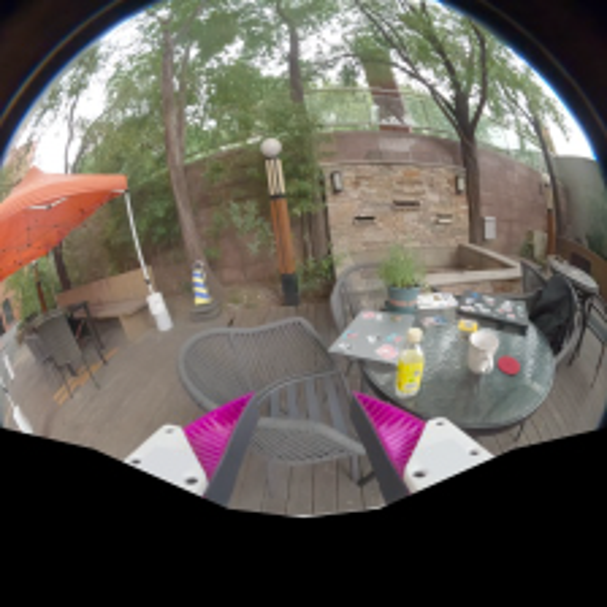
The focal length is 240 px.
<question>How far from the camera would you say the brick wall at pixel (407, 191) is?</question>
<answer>332 cm</answer>
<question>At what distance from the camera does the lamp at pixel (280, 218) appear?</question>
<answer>265 cm</answer>
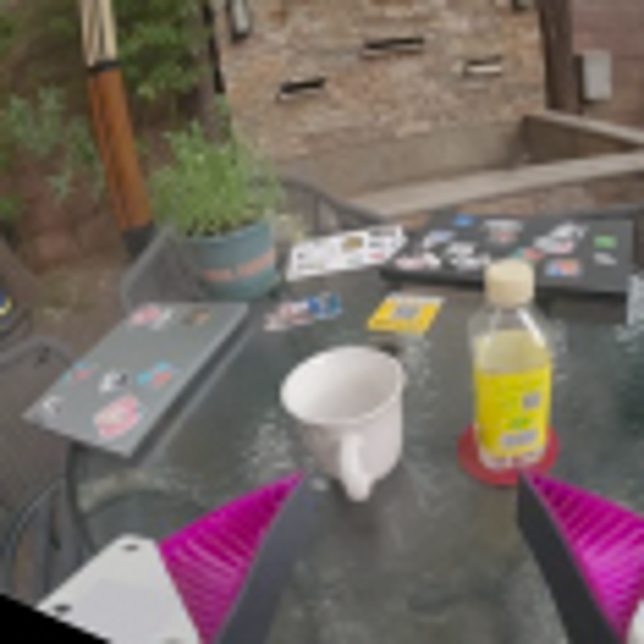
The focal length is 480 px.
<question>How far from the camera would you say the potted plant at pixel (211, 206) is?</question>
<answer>74 cm</answer>
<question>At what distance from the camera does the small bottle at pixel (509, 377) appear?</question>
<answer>32 cm</answer>
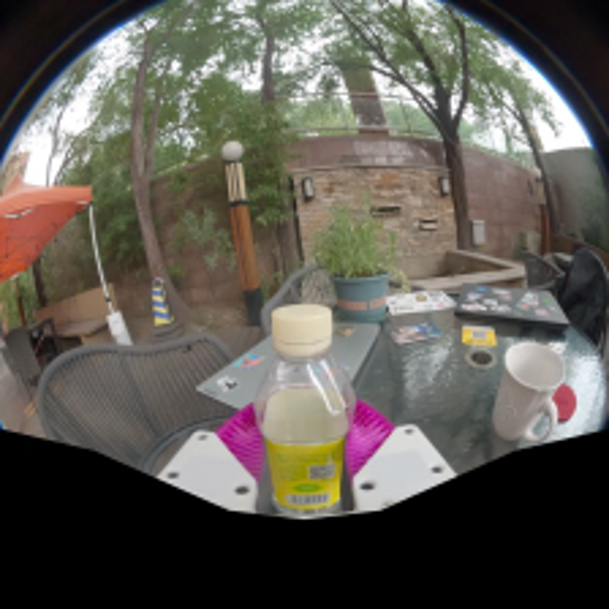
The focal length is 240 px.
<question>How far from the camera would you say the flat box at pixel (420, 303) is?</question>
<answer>66 cm</answer>
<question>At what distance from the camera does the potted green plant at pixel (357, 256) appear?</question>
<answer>55 cm</answer>
